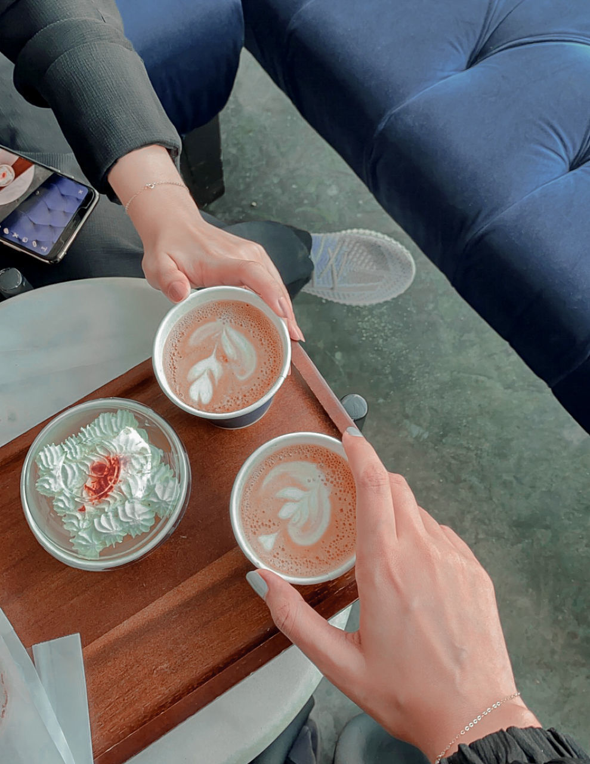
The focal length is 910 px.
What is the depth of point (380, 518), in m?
0.52
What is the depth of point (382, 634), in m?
0.52
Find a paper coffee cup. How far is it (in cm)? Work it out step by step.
Location: (243, 483)
Edges: (277, 439), (295, 582)
Size in the image = √((295 - 277)² + (582 - 439)²) = 144 px
True size ≈ 9.0 cm
Distance = focal length · true size / size in the image = 910 · 9.0 / 144 = 56.9 cm
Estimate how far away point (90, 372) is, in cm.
65.9
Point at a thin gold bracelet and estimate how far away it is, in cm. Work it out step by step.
Location: (153, 186)
Edges: (123, 208), (185, 183)
Size in the image = √((185 - 123)² + (208 - 183)²) = 67 px
True size ≈ 5.0 cm
Distance = focal length · true size / size in the image = 910 · 5.0 / 67 = 67.9 cm
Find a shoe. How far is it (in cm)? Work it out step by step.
Location: (358, 267)
Edges: (314, 266), (415, 270)
Size in the image = √((415 - 314)² + (270 - 266)²) = 101 px
True size ≈ 12.0 cm
Distance = focal length · true size / size in the image = 910 · 12.0 / 101 = 108.1 cm
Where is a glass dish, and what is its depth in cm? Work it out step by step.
Location: (104, 483)
Edges: (48, 551), (161, 418)
Size in the image = √((161 - 48)² + (551 - 418)²) = 175 px
True size ≈ 11.0 cm
Distance = focal length · true size / size in the image = 910 · 11.0 / 175 = 57.2 cm
